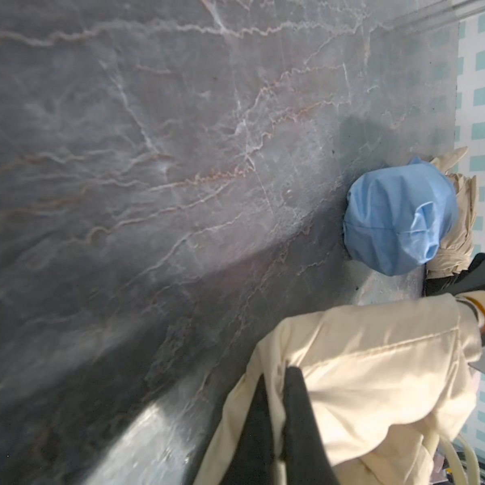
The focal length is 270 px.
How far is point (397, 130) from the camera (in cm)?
25.5
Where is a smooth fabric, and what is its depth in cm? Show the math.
Pixel: (401, 216)
Endpoints: (384, 168), (415, 267)
Apparent size = sqrt((415 - 384)**2 + (267 - 168)**2) = 104 px
Physical size ~ 6.0 cm
Distance from the camera = focal length * physical size / apparent size = 270 * 6.0 / 104 = 15.6 cm
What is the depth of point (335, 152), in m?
0.17
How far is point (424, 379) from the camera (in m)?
0.11
